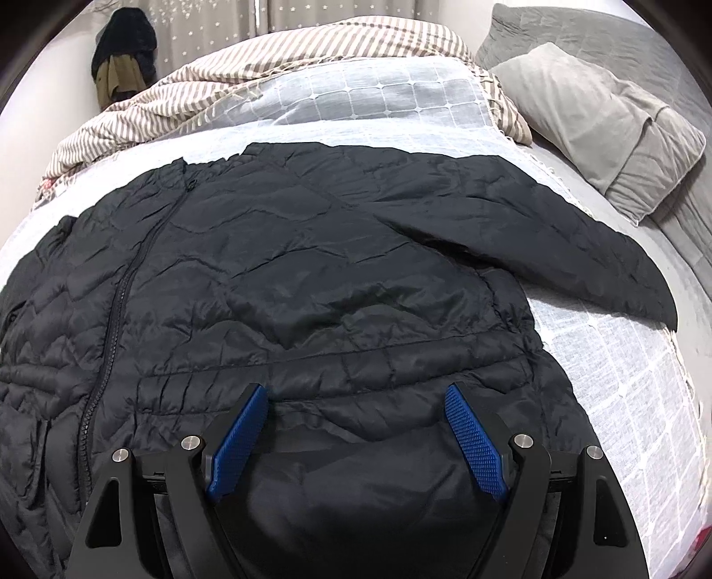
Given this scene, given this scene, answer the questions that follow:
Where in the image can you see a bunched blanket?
(187, 103)

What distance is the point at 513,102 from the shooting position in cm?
49.0

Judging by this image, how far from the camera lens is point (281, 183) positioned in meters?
0.26

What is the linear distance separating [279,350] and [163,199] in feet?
0.92

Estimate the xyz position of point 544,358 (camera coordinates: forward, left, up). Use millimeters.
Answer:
(139, -113, -27)

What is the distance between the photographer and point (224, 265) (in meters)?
0.18

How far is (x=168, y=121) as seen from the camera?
45.6cm

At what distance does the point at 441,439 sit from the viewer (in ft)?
0.34

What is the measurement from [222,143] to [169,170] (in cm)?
15.7

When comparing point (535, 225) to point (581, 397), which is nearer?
point (581, 397)

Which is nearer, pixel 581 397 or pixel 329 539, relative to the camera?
pixel 329 539

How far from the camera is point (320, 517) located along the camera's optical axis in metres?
0.08

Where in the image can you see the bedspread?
(613, 356)

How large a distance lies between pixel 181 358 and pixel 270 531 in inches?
4.25

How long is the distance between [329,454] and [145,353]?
0.13 m

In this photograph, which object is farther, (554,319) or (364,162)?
(364,162)

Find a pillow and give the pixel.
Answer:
[600,124]

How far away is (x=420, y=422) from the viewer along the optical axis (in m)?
0.12

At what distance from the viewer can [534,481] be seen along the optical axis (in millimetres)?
51

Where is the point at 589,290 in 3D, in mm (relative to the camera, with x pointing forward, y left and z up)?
(174, -199, 20)
